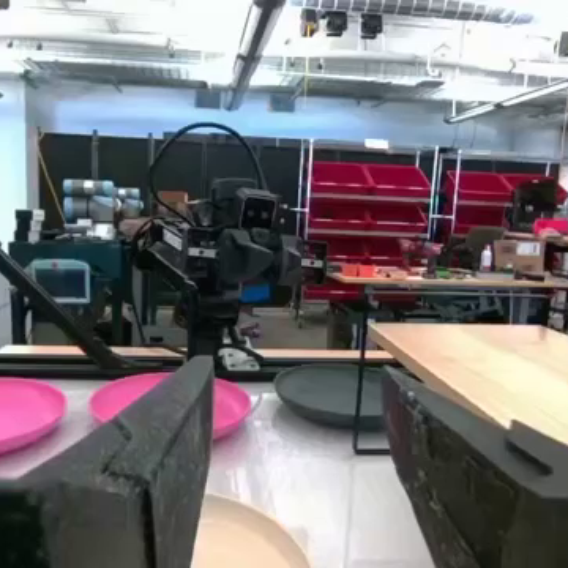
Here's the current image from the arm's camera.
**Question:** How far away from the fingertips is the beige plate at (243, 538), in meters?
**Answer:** 0.321 meters

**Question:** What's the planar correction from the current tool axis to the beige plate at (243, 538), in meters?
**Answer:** left: 0.009 meters, then down: 0.255 meters

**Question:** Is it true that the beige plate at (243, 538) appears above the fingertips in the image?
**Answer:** no

